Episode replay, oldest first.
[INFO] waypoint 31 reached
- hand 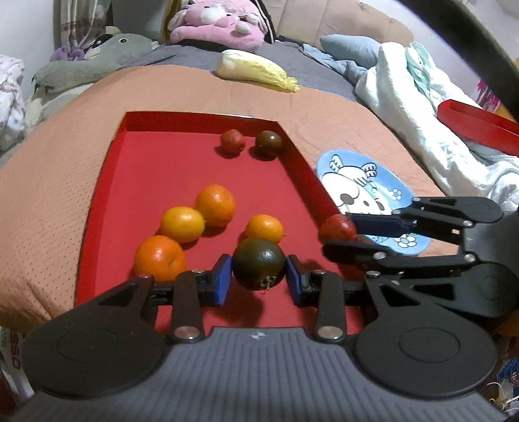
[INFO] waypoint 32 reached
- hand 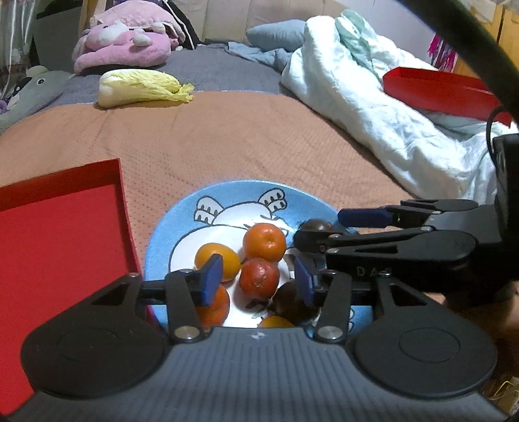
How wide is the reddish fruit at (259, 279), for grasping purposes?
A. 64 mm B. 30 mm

B

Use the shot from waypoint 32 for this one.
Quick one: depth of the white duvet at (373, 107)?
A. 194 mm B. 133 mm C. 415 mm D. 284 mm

C

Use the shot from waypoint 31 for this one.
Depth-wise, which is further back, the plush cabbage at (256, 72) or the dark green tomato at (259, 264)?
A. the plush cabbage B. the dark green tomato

A

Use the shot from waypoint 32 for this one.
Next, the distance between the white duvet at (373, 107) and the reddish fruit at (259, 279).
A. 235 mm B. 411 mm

B

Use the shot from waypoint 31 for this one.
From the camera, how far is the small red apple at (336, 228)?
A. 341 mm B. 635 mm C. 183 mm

C

